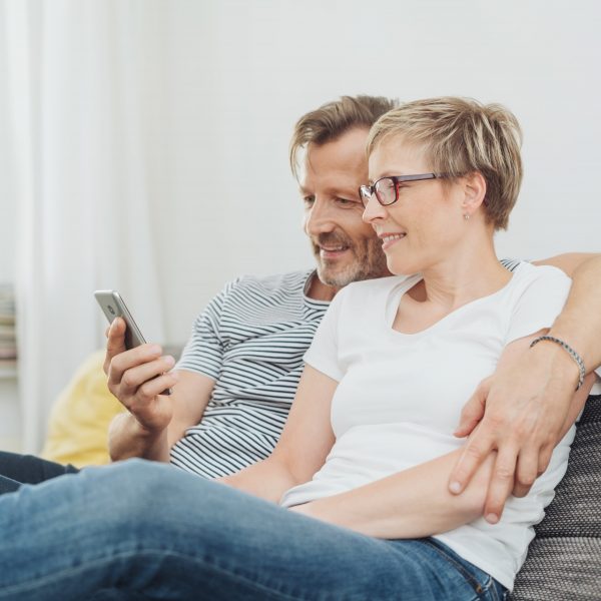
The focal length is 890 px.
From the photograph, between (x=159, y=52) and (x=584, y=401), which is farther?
(x=159, y=52)

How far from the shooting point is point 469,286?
1.45 metres

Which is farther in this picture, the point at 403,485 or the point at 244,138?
the point at 244,138

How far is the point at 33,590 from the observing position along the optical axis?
926mm

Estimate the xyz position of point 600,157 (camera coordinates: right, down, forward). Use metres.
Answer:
(0.74, -0.35, 2.19)

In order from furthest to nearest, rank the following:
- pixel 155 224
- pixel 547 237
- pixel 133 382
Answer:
1. pixel 155 224
2. pixel 547 237
3. pixel 133 382

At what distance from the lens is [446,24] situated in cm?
244

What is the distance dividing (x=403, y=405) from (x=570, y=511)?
0.30 m

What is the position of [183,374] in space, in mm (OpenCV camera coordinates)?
(-245, 155, 1877)

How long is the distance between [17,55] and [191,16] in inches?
23.9

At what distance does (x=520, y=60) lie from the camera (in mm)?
2307

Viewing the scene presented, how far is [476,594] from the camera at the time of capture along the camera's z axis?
3.87 feet

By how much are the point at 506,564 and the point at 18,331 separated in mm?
2145

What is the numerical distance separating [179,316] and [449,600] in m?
2.26

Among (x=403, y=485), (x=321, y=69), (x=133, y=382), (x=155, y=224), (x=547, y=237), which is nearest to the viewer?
(x=403, y=485)

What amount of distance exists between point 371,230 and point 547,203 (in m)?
0.68

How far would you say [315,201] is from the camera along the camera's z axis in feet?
6.15

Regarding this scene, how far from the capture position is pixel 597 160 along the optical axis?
7.20 ft

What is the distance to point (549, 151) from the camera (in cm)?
227

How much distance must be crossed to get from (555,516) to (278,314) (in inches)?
29.3

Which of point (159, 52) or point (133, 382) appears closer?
point (133, 382)

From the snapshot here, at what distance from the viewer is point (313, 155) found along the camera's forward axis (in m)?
1.86

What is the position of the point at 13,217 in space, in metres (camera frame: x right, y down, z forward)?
(-0.98, -0.28, 3.04)
